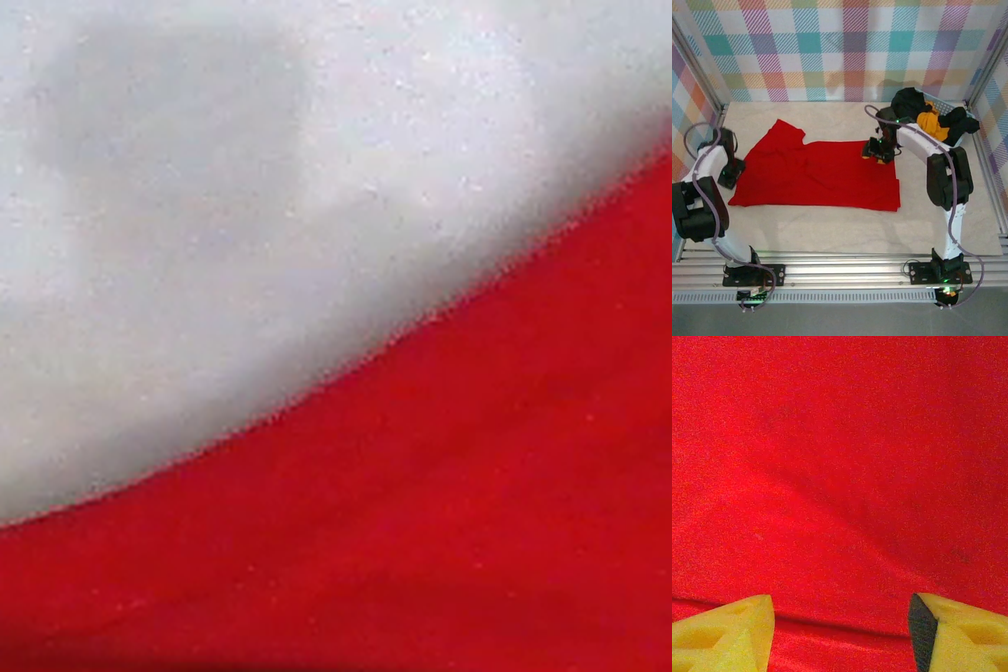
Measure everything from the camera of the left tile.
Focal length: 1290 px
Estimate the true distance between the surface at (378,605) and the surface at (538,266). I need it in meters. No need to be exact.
It's about 0.04 meters.
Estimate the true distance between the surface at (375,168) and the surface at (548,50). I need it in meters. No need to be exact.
It's about 0.02 meters.
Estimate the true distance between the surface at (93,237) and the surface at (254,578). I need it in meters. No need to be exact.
It's about 0.05 meters.
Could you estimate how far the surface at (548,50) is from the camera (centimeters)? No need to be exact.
Around 15 centimeters.
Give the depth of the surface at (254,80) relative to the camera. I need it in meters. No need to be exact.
Somewhere near 0.14 meters.
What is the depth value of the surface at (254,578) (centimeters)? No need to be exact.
Looks like 15 centimeters.
